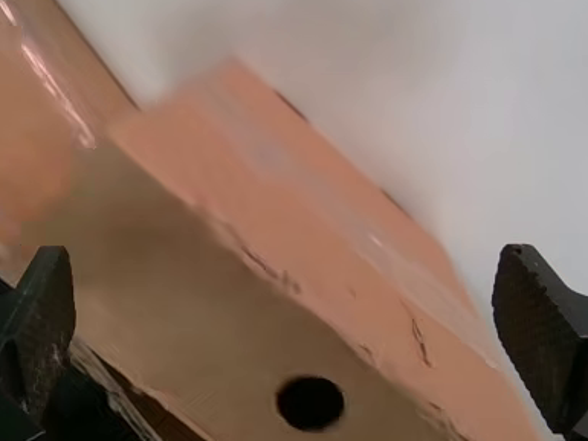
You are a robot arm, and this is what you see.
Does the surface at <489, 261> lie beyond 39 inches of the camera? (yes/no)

No.

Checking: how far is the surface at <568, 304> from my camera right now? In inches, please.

Around 5.3 inches.

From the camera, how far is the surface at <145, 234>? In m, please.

Around 0.200 meters.

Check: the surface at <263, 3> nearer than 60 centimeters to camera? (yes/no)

Yes.

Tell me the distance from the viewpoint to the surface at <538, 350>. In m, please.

Around 0.140 meters.

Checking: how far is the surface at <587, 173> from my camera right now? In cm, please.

Around 42.5 centimeters.

